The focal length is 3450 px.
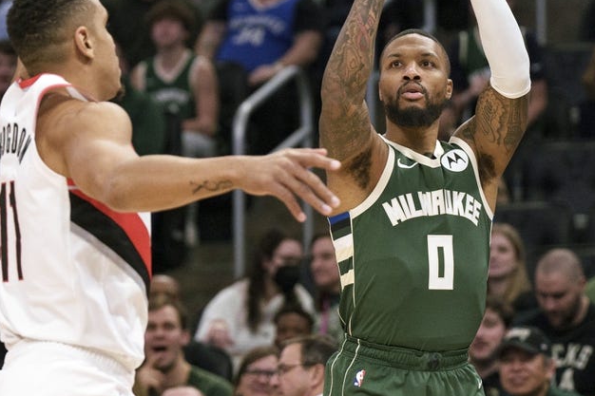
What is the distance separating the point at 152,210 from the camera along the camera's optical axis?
7.97 metres

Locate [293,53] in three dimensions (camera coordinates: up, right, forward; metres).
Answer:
(1.00, -0.03, 23.78)

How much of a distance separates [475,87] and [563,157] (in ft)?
3.37

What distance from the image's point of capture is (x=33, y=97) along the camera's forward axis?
8881 mm

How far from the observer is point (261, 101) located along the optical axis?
76.0 ft

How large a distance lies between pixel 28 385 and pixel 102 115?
2.33 feet

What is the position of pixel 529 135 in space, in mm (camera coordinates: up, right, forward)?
(419, 1552, 23018)

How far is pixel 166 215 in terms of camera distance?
74.1ft

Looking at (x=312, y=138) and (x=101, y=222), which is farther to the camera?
(x=312, y=138)

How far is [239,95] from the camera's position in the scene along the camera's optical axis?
78.1ft

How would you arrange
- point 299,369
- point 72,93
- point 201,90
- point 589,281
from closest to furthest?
point 72,93 < point 299,369 < point 589,281 < point 201,90

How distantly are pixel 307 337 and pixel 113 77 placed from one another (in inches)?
268

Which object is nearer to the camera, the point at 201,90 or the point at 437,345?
the point at 437,345

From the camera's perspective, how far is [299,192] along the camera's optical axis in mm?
7422

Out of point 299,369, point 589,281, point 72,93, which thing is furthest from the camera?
point 589,281

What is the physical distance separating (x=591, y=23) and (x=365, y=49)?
50.0 feet

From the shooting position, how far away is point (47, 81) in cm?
890

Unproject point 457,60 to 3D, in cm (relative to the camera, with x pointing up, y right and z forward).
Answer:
(94, 109, 2341)

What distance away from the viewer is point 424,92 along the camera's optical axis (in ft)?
33.4

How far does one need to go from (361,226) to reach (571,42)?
1720cm

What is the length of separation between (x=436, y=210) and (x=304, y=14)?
14079mm

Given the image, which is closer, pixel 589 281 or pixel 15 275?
pixel 15 275

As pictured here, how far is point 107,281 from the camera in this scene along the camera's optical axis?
29.3ft
